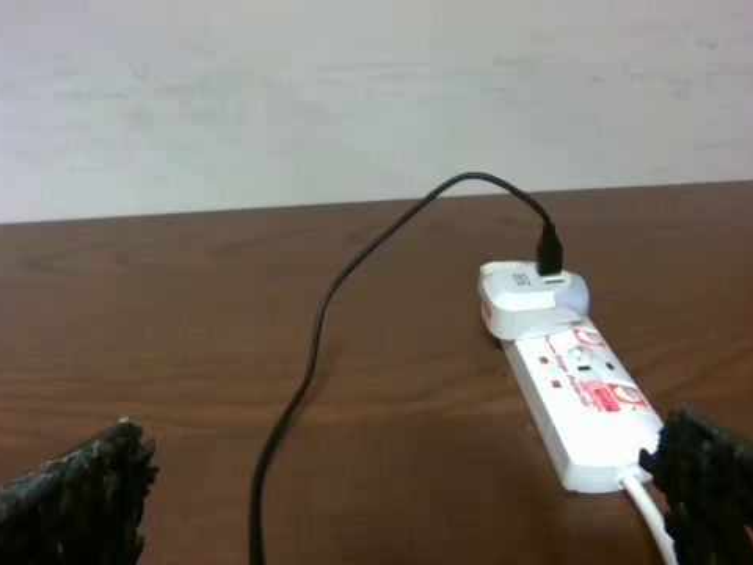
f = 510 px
Locate a socket and estimate the distance from the camera (millimetres).

[579, 399], 298 mm

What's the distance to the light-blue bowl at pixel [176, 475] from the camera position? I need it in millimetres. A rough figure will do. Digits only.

no light-blue bowl in this image

